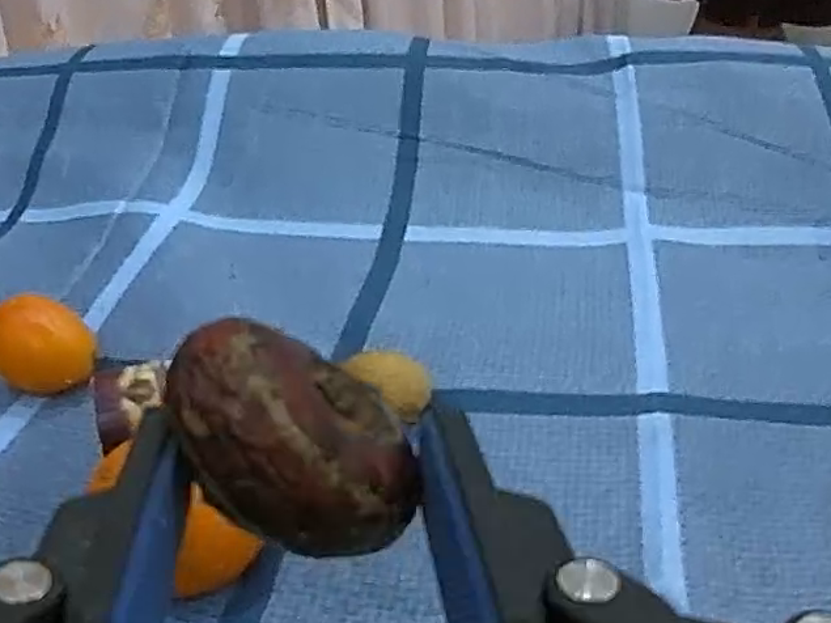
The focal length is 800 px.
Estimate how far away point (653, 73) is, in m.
0.353
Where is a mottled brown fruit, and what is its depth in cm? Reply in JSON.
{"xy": [289, 437], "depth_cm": 10.2}
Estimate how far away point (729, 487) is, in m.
0.192
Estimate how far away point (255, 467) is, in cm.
10.1
